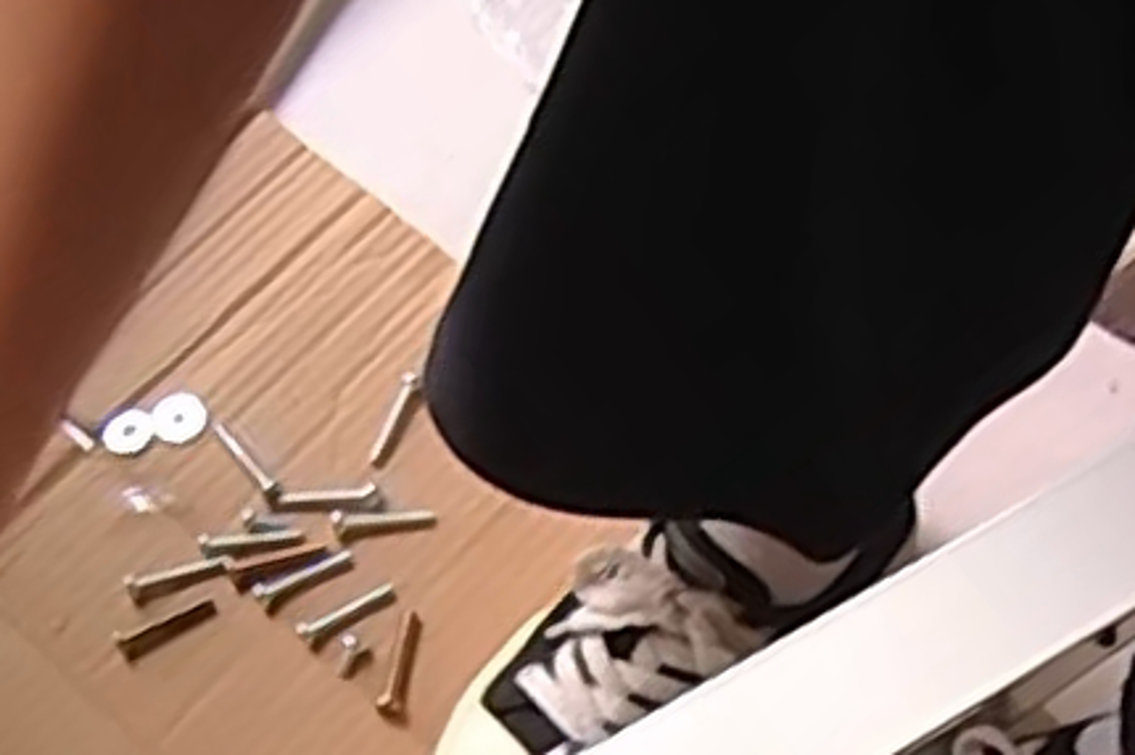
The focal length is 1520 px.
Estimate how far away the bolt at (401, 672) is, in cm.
63.7
